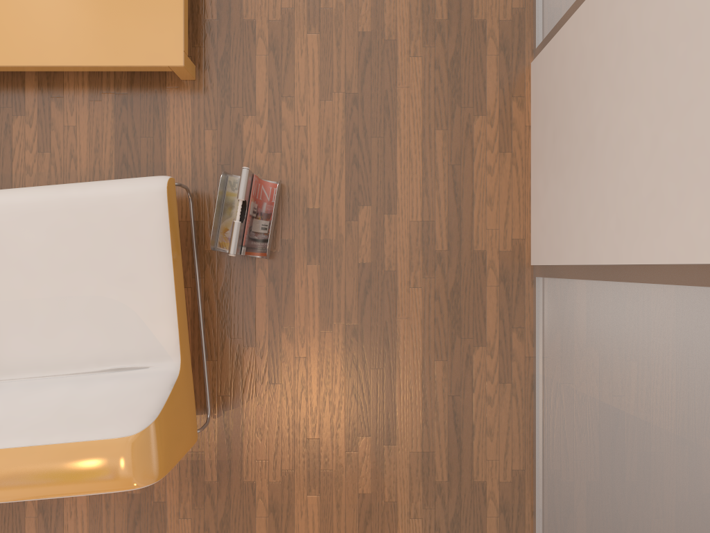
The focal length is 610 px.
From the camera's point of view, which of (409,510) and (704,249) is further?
(409,510)

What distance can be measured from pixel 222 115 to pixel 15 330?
0.95m

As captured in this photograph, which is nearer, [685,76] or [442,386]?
[685,76]

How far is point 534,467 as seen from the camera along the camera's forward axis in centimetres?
211

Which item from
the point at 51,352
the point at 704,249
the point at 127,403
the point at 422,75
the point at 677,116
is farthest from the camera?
the point at 422,75

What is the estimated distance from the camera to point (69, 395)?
1.67m

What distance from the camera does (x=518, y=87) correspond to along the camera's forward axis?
83.9 inches

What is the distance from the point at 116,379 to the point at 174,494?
62cm

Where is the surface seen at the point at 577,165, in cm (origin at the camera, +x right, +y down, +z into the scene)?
(61, -28, 168)

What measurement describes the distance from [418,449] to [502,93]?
1267 millimetres

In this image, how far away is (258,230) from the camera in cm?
212

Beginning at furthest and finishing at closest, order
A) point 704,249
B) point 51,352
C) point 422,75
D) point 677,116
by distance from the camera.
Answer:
point 422,75, point 51,352, point 677,116, point 704,249

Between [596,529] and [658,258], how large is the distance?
2.60ft

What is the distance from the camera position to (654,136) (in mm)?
1251

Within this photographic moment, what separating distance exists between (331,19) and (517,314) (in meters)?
1.21

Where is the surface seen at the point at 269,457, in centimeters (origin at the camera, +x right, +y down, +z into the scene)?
(-30, 66, 213)

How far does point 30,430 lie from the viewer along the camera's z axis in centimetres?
152

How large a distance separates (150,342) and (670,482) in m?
1.36

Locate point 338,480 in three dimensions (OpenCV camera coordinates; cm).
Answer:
(-6, 74, 213)

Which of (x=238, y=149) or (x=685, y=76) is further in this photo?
(x=238, y=149)

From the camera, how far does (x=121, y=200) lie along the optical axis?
5.84 ft

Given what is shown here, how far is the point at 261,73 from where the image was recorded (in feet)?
6.99

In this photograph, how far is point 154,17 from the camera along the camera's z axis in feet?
6.49
